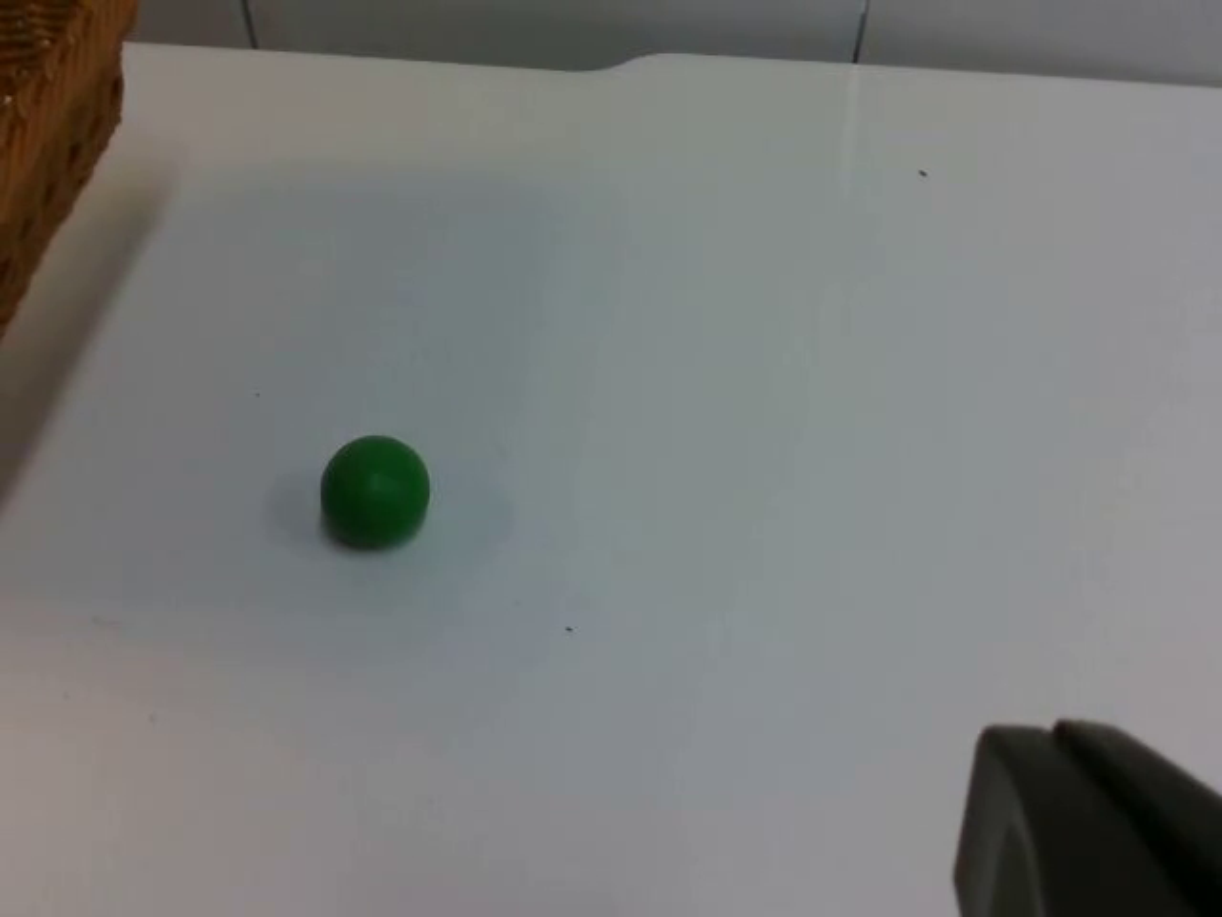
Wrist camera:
Measured across, the ball comes to 4.3 cm.
The ball appears at a camera distance of 45.3 cm.
